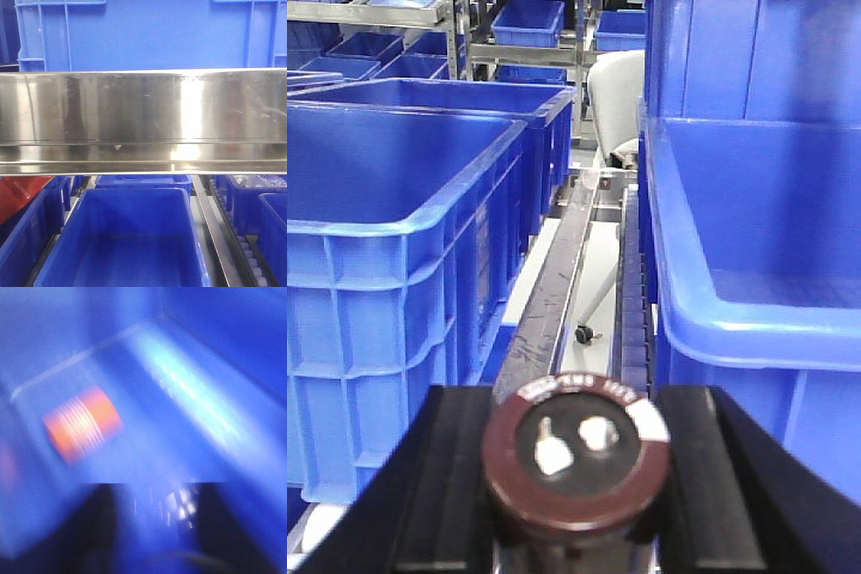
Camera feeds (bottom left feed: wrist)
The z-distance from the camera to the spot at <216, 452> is 341 millimeters.
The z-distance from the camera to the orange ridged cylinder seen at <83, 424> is 341 millimeters.
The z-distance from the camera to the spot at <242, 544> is 82 millimeters.
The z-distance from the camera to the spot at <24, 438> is 366 millimeters.
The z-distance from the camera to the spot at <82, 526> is 89 millimeters.
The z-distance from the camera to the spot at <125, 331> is 449 millimeters.
